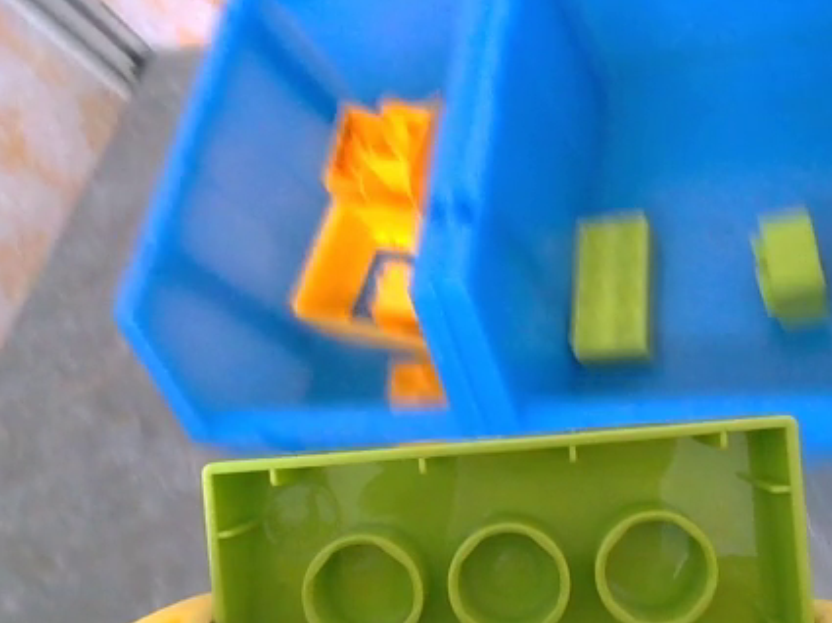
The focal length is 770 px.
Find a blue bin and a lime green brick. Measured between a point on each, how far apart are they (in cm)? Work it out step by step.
Blue bin: at (705, 61), depth ~ 38.7 cm
Lime green brick: at (613, 245), depth ~ 34.1 cm
Difference in the image plane ~ 11.3 cm
Depth difference = 38.7 - 34.1 = 4.6 cm
Total distance = sqrt(difference in the image plane**2 + depth difference**2) = sqrt(11.3**2 + 4.6**2) = 12.2 cm
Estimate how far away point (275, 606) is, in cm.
8.3
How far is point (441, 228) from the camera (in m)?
0.264
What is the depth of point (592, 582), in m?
0.083
